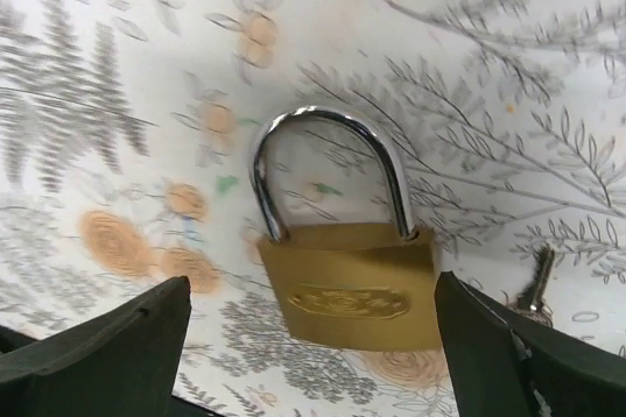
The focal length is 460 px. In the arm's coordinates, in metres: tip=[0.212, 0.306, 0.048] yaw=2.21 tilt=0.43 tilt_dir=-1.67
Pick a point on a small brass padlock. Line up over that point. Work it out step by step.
Small brass padlock: pixel (354, 284)
Where the gripper would land: (328, 260)
Error right in the picture ~ 0.010 m
Error up in the picture ~ -0.008 m
Picture right, in the arm's axes = (cos(yaw), sin(yaw)) = (cos(2.21), sin(2.21)) = (-0.597, 0.803)
Picture up, in the arm's axes = (-sin(yaw), cos(yaw)) = (-0.803, -0.597)
Move = error right * picture right + error up * picture up = 0.010 * (-0.597, 0.803) + (-0.008) * (-0.803, -0.597) = (0.000, 0.013) m
Goal = tip + move = (0.212, 0.306) + (0.000, 0.013) = (0.212, 0.319) m
Length of the move = sqrt(0.000**2 + 0.013**2) = 0.013 m
Lined up already (within 0.02 m)? 0.013 < 0.02, so yes
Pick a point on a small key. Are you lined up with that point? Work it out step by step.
Small key: pixel (530, 302)
Where the gripper would land: (328, 260)
Error right in the picture ~ 0.072 m
Error up in the picture ~ -0.016 m
Picture right, in the arm's axes = (cos(yaw), sin(yaw)) = (cos(2.21), sin(2.21)) = (-0.597, 0.803)
Picture up, in the arm's axes = (-sin(yaw), cos(yaw)) = (-0.803, -0.597)
Move = error right * picture right + error up * picture up = 0.072 * (-0.597, 0.803) + (-0.016) * (-0.803, -0.597) = (-0.030, 0.067) m
Goal = tip + move = (0.212, 0.306) + (-0.030, 0.067) = (0.182, 0.373) m
Length of the move = sqrt((-0.030)**2 + 0.067**2) = 0.073 m
Lined up (within 0.02 m)? 0.073 >= 0.02, so no
